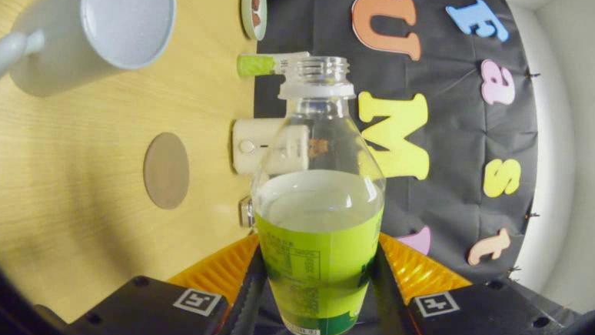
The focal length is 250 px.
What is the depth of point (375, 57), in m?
0.848
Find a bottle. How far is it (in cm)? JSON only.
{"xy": [317, 183], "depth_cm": 9.5}
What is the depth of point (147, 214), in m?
0.246
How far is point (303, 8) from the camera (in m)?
0.790
